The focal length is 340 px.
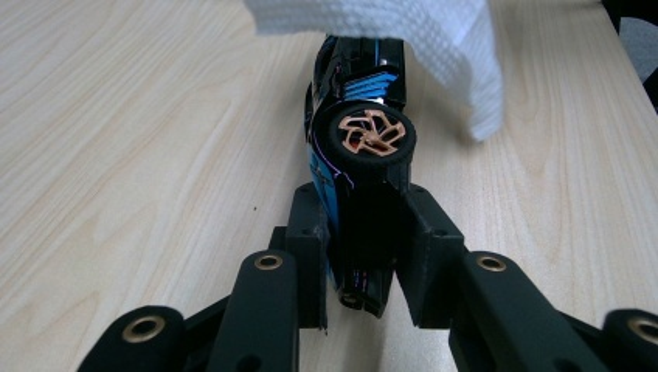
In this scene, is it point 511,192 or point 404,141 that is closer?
point 404,141

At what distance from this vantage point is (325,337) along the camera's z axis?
0.116 metres

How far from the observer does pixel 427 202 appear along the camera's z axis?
8.4 centimetres

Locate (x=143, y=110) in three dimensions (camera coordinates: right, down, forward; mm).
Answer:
(-103, -42, 186)

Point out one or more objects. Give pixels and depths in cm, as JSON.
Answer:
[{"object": "copper-spoked wheel", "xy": [370, 140], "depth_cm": 7.3}]

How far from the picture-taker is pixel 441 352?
4.44 inches

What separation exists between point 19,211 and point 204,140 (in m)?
0.085

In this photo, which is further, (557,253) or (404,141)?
(557,253)

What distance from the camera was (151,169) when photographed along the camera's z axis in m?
0.162

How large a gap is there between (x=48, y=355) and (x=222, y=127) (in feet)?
0.380

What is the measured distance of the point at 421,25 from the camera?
9.9 cm

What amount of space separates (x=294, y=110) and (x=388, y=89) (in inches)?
3.86

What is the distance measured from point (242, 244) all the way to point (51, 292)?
0.073 meters

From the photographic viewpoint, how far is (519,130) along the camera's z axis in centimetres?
17.3

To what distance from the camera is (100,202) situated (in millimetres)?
151

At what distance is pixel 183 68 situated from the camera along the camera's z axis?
20.8 cm

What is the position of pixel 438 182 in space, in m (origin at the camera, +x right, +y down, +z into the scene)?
(0.050, -0.002, 0.154)

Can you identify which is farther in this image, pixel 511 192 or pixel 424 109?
pixel 424 109
